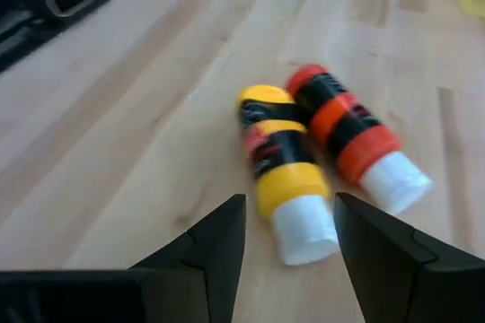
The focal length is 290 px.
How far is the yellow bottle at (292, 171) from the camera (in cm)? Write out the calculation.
Actual size ~ 3.0 cm
Edge pixels: (255, 179), (317, 166)
Size in the image = sqrt((317 - 255)**2 + (179 - 166)**2) = 63 px
Depth = focal length * actual size / size in the image = 290 * 3.0 / 63 = 13.8 cm
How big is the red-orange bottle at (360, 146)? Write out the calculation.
Actual size ~ 10.2 cm
Edge pixels: (291, 77), (415, 201)
Size in the image = sqrt((415 - 291)**2 + (201 - 77)**2) = 175 px
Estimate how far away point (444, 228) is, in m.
0.15
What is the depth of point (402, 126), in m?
0.20
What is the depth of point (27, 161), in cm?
17.0
